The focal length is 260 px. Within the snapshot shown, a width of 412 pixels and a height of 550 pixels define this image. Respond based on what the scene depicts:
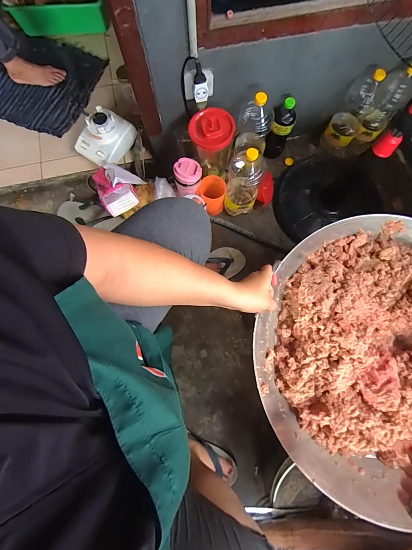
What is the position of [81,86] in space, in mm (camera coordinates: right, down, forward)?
(-455, -694, 929)

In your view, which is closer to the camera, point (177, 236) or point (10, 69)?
point (177, 236)

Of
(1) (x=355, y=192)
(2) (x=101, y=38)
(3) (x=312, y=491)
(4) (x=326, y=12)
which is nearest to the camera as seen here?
(4) (x=326, y=12)

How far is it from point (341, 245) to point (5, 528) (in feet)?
2.204

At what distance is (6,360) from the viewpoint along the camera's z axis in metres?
0.168

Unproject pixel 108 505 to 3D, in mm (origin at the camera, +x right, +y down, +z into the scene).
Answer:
(-69, 163, 205)

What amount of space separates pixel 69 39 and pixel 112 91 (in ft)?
0.940

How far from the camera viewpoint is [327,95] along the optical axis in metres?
0.785

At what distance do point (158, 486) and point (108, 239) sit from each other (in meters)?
0.246

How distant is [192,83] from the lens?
2.101 feet

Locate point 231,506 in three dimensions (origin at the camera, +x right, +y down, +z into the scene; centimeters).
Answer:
(4.8, 42.4, 52.2)

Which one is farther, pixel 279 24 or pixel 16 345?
pixel 279 24

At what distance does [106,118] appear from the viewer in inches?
31.32

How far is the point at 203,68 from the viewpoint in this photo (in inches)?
23.92

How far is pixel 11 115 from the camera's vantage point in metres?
0.927

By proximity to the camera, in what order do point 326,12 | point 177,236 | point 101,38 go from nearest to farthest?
point 177,236 → point 326,12 → point 101,38

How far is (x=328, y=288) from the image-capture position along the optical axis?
56.8cm

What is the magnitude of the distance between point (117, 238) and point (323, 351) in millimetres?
480

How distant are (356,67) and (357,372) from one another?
823mm

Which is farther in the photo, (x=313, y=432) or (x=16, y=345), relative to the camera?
(x=313, y=432)

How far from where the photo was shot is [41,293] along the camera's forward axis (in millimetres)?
200

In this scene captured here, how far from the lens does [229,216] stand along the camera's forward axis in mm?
922

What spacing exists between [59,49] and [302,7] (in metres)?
0.906
